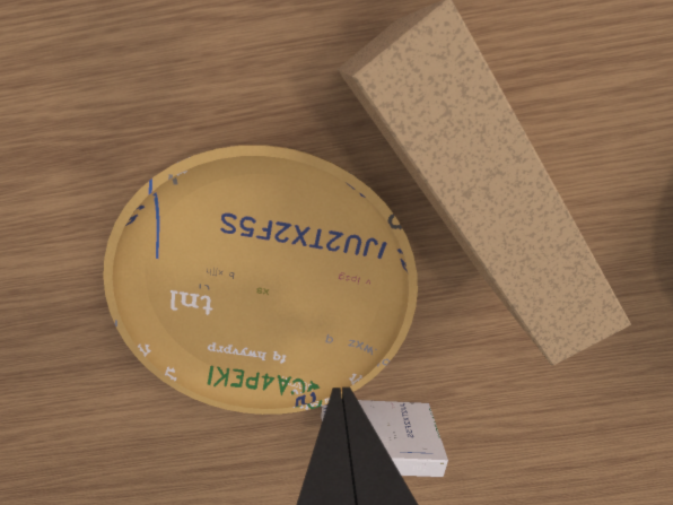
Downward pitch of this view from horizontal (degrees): 63
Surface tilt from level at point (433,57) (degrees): 0
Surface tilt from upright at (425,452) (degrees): 0
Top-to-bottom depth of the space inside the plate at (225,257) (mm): 12
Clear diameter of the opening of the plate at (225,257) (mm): 152
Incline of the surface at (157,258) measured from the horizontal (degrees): 0
